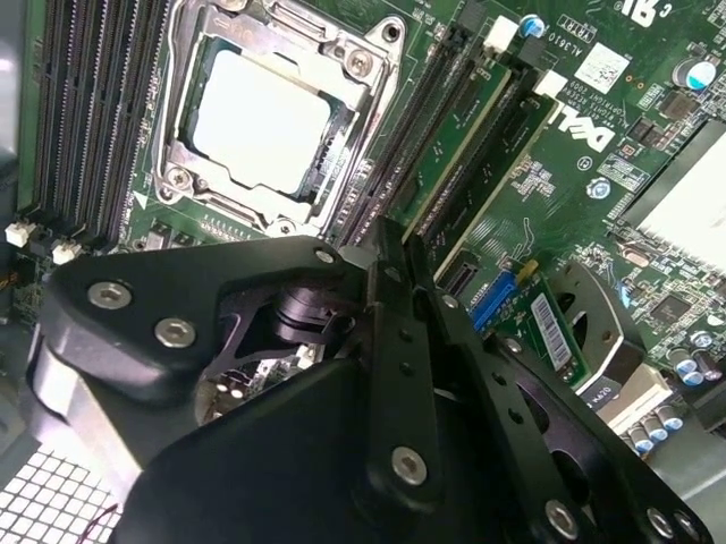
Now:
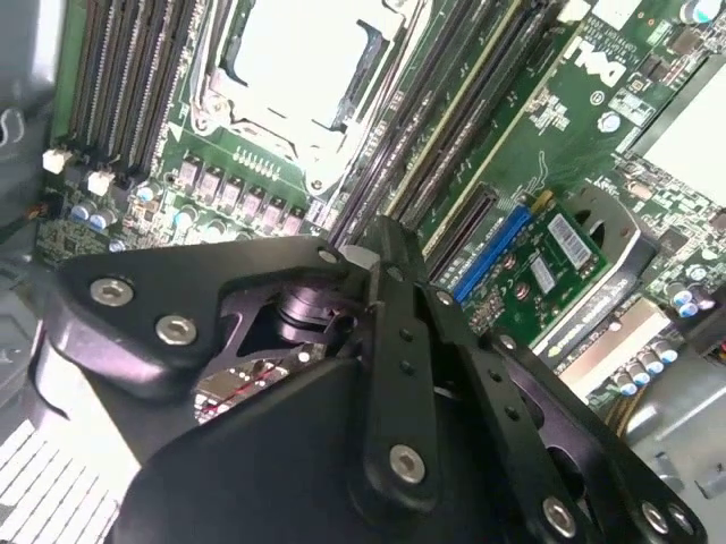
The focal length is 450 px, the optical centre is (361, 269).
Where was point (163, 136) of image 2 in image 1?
[129, 204]
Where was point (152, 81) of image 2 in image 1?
[113, 151]
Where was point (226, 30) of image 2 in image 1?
[182, 101]
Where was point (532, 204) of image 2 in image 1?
[518, 271]
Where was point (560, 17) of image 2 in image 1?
[536, 89]
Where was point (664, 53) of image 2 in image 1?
[656, 118]
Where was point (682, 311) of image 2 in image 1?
[686, 379]
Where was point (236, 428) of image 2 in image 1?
on the gripper
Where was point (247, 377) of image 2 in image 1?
hidden
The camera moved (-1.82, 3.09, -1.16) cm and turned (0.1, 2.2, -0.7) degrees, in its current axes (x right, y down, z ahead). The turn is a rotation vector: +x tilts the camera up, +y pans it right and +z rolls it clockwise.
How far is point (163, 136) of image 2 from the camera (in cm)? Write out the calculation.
In image 1: (129, 204)
Lens distortion: small
Corrected for the turn = (129, 204) rotated by (-0.1, -2.2, 0.7) degrees = (108, 200)
Disparity in y = 200 - 136 = 64 px
Pixels from centre = 200 - 269 = -69 px
Depth = (focal length · move down - pixels from centre · move ahead) / disparity = (450 · 3.09 - (-69) · (-1.16)) / 64 = (1390.5 - 80.04) / 64 = 1310.46 / 64 = 20.5 cm
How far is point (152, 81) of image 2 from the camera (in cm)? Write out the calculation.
In image 1: (113, 151)
Lens distortion: small
Corrected for the turn = (113, 151) rotated by (-0.1, -2.2, 0.7) degrees = (92, 146)
Disparity in y = 146 - 81 = 65 px
Pixels from centre = 146 - 269 = -123 px
Depth = (focal length · move down - pixels from centre · move ahead) / disparity = (450 · 3.09 - (-123) · (-1.16)) / 65 = (1390.5 - 142.68) / 65 = 1247.82 / 65 = 19.2 cm
